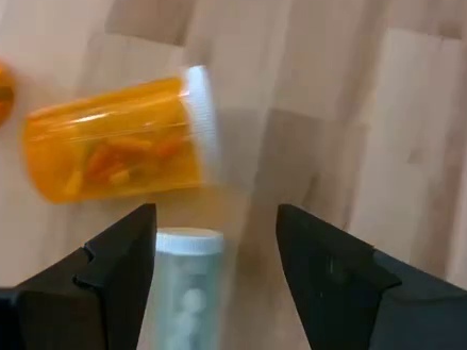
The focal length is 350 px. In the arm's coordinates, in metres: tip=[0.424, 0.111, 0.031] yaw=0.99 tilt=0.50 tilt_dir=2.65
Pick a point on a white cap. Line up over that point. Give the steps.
White cap: pixel (183, 242)
Where the gripper would land: (220, 219)
Offset right in the image ≈ -0.014 m
Offset up in the image ≈ -0.008 m
Image right, in the arm's axes = (cos(yaw), sin(yaw)) = (cos(0.99), sin(0.99)) = (0.549, 0.836)
Image up, in the arm's axes = (-sin(yaw), cos(yaw)) = (-0.836, 0.549)
Move = offset right · image right + offset up · image up = -0.014 · (0.549, 0.836) + (-0.008) · (-0.836, 0.549) = (-0.001, -0.016) m
Target = tip + move = (0.424, 0.111) + (-0.001, -0.016) = (0.423, 0.095) m
Distance to move = √((-0.001)² + (-0.016)²) = 0.016 m
Lined up to begin with (within 0.02 m)? 0.016 < 0.02, so yes
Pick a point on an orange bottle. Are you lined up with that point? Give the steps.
Orange bottle: pixel (123, 143)
Where the gripper would land: (220, 219)
Offset right in the image ≈ -0.035 m
Offset up in the image ≈ 0.027 m
Image right, in the arm's axes = (cos(yaw), sin(yaw)) = (cos(0.99), sin(0.99)) = (0.549, 0.836)
Image up, in the arm's axes = (-sin(yaw), cos(yaw)) = (-0.836, 0.549)
Move = offset right · image right + offset up · image up = -0.035 · (0.549, 0.836) + 0.027 · (-0.836, 0.549) = (-0.042, -0.014) m
Target = tip + move = (0.424, 0.111) + (-0.042, -0.014) = (0.382, 0.097) m
Distance to move = √((-0.042)² + (-0.014)²) = 0.044 m
Lined up (within 0.02 m)? 0.044 ≥ 0.02, so no
